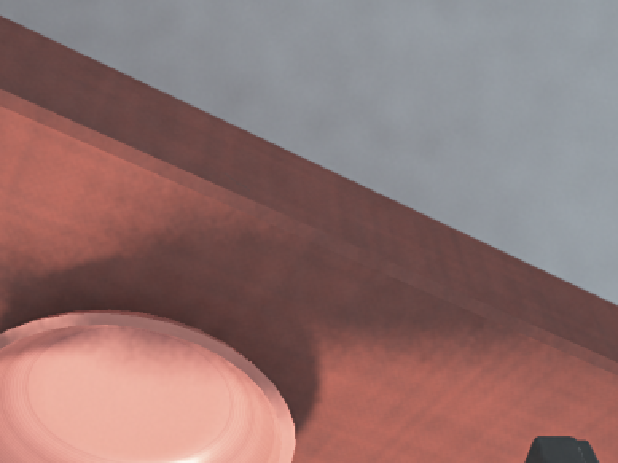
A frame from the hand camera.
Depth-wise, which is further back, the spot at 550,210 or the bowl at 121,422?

the spot at 550,210

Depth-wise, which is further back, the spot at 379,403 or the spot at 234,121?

the spot at 234,121

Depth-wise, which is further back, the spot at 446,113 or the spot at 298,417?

the spot at 446,113

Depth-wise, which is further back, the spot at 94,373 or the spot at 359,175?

the spot at 359,175

